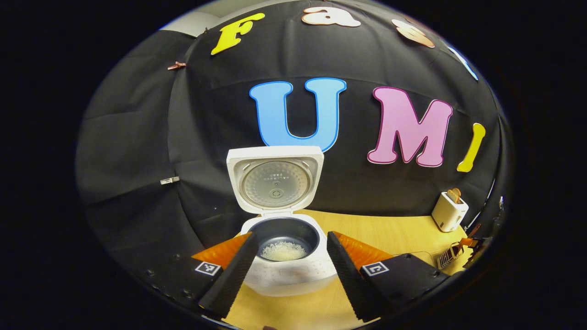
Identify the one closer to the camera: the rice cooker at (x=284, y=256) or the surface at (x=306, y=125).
It looks like the rice cooker at (x=284, y=256) is nearer.
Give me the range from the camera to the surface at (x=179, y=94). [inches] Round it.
Roughly 19 inches from the viewpoint.
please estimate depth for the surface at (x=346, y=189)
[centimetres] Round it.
That's 58 centimetres.
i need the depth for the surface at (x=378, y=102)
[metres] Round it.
Roughly 0.37 metres.
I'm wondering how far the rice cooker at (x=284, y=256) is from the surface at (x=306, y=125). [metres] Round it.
Roughly 0.49 metres in a straight line.
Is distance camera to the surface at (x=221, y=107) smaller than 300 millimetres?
No
